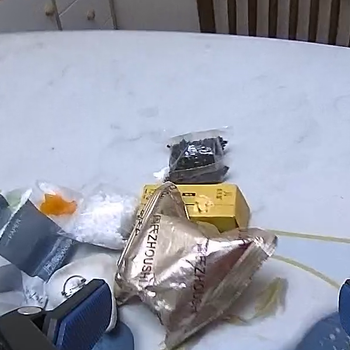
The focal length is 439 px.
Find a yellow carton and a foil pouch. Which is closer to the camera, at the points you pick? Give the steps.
Yellow carton: at (219, 201), depth ≈ 30.8 cm
Foil pouch: at (189, 266), depth ≈ 25.4 cm
Depths: 25.4 < 30.8
Closer to the camera: foil pouch
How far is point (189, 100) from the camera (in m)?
0.450
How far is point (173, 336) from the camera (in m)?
0.256
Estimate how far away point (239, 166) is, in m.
0.378
